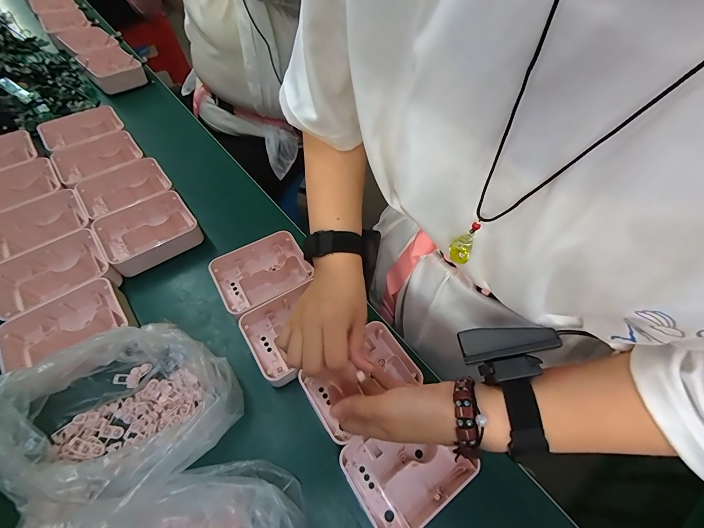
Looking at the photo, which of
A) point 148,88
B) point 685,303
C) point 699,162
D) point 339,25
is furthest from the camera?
point 148,88

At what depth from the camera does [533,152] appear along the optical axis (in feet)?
0.565

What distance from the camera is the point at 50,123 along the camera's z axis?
1.881 feet

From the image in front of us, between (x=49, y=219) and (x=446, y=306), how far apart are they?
1.972ft

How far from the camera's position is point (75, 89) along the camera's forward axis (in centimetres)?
67.6

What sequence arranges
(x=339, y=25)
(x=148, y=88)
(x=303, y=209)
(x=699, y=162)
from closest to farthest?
(x=699, y=162) → (x=339, y=25) → (x=148, y=88) → (x=303, y=209)

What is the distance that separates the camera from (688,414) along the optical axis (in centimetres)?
19.4

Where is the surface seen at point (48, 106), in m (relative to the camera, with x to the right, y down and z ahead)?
(-0.597, -0.310, 0.627)

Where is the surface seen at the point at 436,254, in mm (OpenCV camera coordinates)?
(90, -10, 337)

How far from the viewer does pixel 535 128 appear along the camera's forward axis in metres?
0.165

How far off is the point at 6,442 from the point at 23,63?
74.7cm

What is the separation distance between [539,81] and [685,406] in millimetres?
213

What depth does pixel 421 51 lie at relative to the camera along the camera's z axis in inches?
7.36

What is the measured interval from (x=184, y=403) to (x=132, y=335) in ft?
0.324

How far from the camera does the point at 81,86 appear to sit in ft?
2.249

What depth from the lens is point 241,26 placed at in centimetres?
63.3

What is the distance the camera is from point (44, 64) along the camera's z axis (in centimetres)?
66.4

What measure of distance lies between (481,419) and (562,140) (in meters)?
0.187

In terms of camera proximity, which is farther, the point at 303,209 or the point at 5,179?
the point at 303,209

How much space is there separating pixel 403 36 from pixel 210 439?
0.385m

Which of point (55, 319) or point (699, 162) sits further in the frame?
point (55, 319)

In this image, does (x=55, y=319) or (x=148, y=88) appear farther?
(x=148, y=88)

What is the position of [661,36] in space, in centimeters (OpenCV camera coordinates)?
(11.6, -8.5, 11.9)
